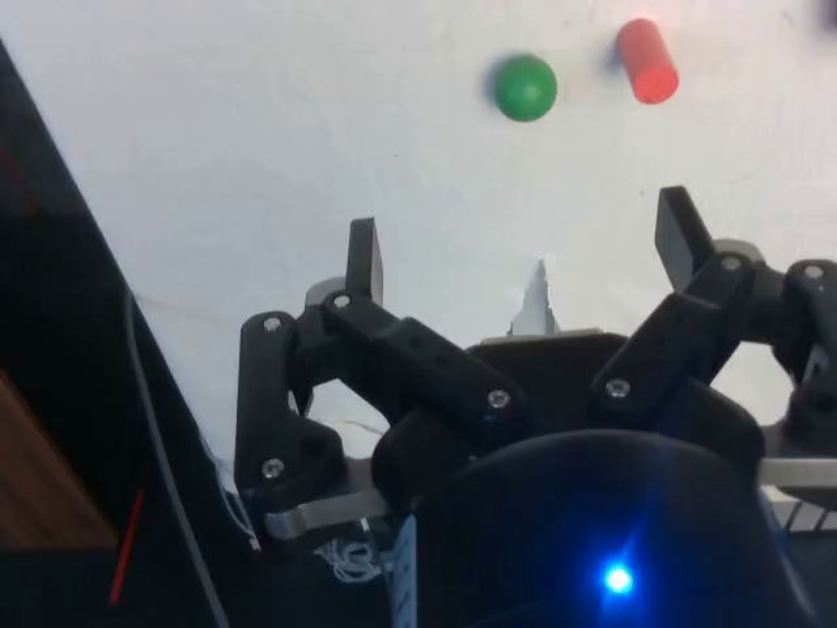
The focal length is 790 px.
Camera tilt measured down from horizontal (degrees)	43
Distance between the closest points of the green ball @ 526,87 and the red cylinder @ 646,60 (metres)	0.04
